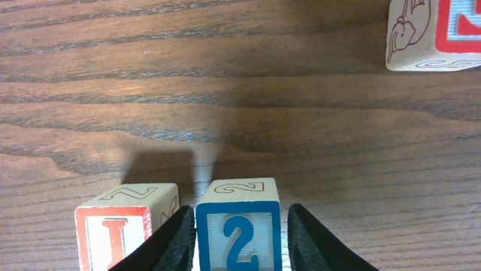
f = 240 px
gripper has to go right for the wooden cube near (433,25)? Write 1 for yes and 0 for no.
1
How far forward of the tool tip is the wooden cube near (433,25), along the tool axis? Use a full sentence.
In the pointing direction, the distance still to close between the jaws and the wooden cube near (433,25) is 0.012 m.
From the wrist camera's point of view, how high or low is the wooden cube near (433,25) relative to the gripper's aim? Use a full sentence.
Relative to where the jaws point in the wrist view, the wooden cube near (433,25) is 0.070 m up.
